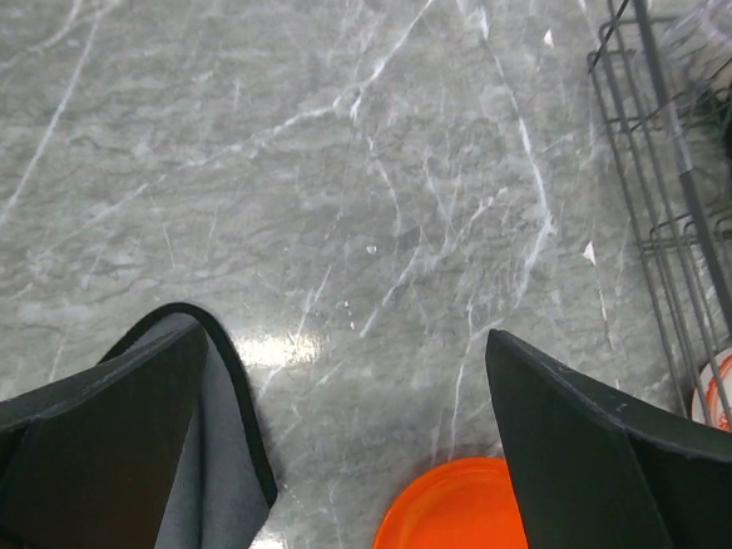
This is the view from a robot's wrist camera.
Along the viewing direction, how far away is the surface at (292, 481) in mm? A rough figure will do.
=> The camera is 334 millimetres from the surface at (292, 481).
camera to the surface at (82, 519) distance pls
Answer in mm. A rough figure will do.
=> Around 85 millimetres.
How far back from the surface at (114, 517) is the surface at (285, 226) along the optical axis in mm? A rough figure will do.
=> Roughly 277 millimetres.
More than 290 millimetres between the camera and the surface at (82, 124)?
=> Yes
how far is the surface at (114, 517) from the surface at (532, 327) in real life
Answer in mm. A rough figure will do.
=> roughly 332 millimetres
